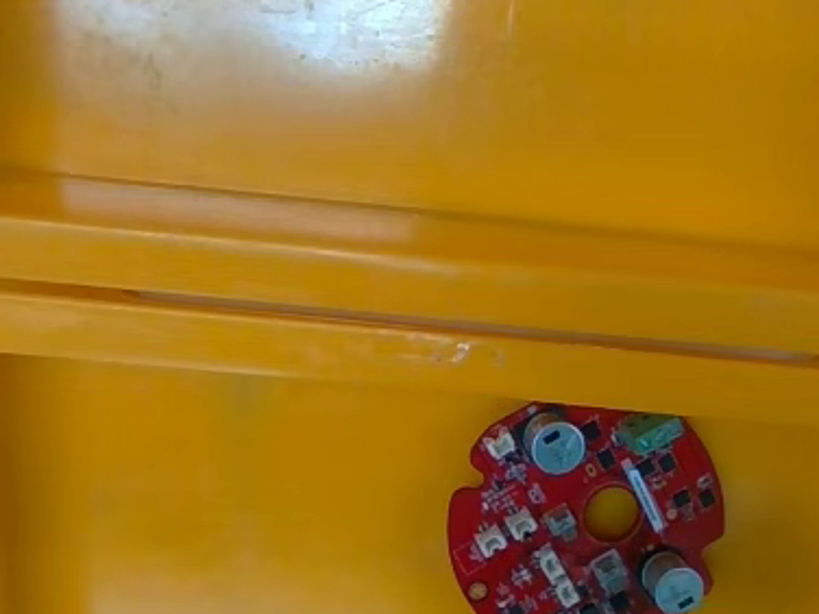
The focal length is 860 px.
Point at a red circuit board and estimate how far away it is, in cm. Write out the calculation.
Pixel: (502, 575)
Edge pixels: (450, 517), (705, 548)
Size in the image = √((705 − 450)² + (548 − 517)²) = 257 px
Real size ≈ 8.7 cm
Distance from the camera = focal length × real size / size in the image = 860 × 8.7 / 257 = 29.1 cm
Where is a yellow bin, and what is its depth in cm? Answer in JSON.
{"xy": [310, 112], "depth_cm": 25.1}
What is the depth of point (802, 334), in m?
0.206
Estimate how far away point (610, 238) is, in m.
0.256
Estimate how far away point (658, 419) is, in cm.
26.6
